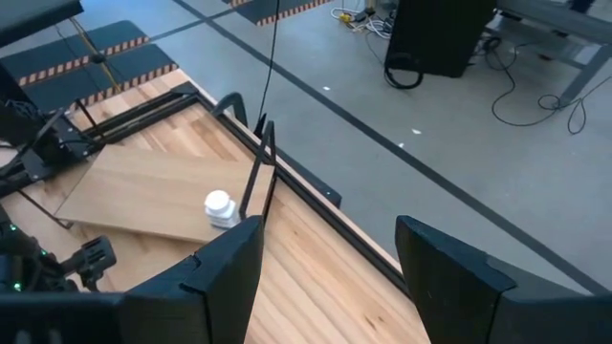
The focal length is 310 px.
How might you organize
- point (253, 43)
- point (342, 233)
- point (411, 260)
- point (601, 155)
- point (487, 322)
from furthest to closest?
point (253, 43), point (601, 155), point (342, 233), point (411, 260), point (487, 322)

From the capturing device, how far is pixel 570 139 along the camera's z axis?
6.640 ft

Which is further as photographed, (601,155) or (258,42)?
(258,42)

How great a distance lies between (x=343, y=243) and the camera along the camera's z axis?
0.63 meters

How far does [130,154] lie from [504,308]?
781 millimetres

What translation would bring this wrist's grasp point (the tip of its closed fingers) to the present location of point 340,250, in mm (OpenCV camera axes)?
(65, 136, 509)

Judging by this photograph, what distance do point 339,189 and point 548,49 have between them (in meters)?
2.12

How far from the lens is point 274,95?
2.27 metres

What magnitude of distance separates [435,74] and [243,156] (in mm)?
2136

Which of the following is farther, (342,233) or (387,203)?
(387,203)

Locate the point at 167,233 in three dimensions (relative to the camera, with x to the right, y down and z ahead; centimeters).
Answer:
(-25.6, 11.5, 58.7)

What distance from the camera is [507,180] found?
1.82 m

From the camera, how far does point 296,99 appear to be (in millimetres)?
2238

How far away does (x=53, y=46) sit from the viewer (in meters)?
2.38

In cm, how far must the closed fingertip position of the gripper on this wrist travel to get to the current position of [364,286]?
51.6

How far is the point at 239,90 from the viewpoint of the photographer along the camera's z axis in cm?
229.0

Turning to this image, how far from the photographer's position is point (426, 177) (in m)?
1.82

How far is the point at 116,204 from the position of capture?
2.040 ft

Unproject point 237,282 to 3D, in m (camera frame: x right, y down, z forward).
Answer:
(-0.016, 0.027, 0.076)

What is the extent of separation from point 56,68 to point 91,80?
331 mm

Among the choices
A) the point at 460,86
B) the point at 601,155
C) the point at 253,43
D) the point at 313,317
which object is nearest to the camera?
the point at 313,317

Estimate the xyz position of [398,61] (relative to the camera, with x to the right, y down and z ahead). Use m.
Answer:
(0.719, -0.840, 2.334)

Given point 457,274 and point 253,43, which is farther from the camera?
point 253,43

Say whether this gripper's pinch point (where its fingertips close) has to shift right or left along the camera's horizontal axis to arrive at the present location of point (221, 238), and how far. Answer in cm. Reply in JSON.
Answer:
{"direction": "left", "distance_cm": 3.3}

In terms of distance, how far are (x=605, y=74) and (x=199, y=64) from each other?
10.657ft

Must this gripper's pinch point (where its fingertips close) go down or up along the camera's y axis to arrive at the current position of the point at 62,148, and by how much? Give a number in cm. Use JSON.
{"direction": "up", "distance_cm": 7.5}

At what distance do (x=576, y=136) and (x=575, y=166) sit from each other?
298mm
